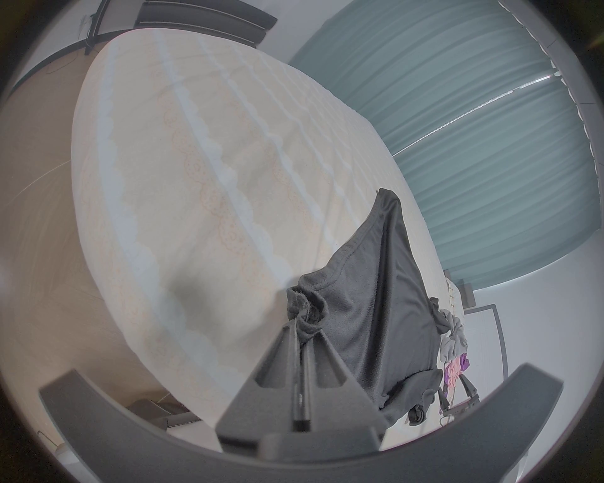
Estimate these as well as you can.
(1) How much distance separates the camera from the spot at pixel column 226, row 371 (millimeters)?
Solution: 76 mm
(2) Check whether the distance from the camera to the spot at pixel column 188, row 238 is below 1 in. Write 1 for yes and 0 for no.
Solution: 0
